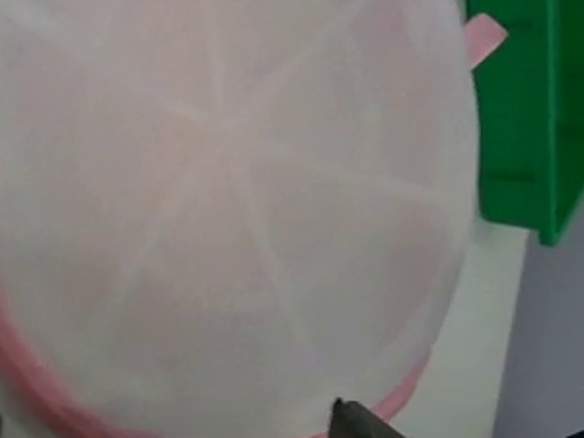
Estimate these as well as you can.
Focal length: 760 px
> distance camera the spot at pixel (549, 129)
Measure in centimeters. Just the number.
59.2
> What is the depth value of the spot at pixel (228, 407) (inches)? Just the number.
6.4
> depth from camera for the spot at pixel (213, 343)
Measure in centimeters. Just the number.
16.0
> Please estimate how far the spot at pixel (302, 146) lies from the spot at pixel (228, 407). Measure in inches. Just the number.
2.5
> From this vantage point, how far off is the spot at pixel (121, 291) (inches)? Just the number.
5.7
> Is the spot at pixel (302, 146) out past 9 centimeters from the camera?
Yes
